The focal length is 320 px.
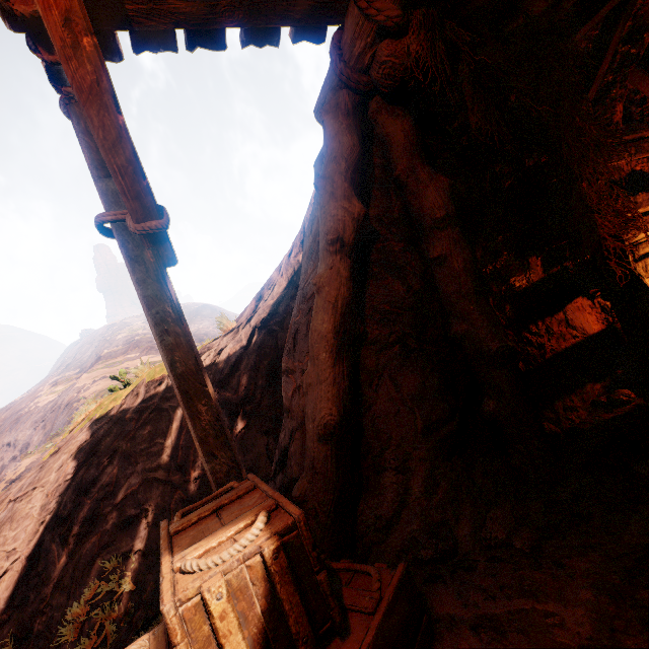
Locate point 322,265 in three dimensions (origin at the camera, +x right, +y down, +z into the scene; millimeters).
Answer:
(-13, -511, 2795)

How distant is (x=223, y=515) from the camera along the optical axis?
196cm

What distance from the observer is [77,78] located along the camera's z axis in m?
1.70

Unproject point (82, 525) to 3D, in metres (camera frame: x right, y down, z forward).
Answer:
(-2.70, 2.25, 3.63)

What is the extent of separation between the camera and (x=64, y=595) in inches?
126

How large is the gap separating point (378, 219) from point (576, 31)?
2896mm

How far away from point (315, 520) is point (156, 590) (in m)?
1.97

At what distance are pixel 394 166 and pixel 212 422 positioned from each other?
2814 mm

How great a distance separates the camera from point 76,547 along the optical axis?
11.4 ft

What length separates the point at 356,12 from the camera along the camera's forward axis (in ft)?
8.30

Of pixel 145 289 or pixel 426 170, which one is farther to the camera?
pixel 426 170

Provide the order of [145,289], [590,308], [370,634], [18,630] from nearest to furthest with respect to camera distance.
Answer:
[370,634]
[145,289]
[18,630]
[590,308]

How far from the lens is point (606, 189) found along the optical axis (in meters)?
3.29

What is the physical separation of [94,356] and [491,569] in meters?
78.4

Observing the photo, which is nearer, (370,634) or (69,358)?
(370,634)

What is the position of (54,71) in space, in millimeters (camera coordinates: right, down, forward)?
(-1776, -1663, 2133)

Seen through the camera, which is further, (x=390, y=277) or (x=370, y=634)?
(x=390, y=277)

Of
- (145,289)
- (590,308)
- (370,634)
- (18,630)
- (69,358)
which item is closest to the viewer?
(370,634)

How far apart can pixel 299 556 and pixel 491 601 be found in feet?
4.29

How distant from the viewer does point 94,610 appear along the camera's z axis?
9.71ft

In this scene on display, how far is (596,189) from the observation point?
3.31m

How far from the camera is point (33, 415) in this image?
1821 inches

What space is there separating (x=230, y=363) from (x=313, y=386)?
2721 millimetres
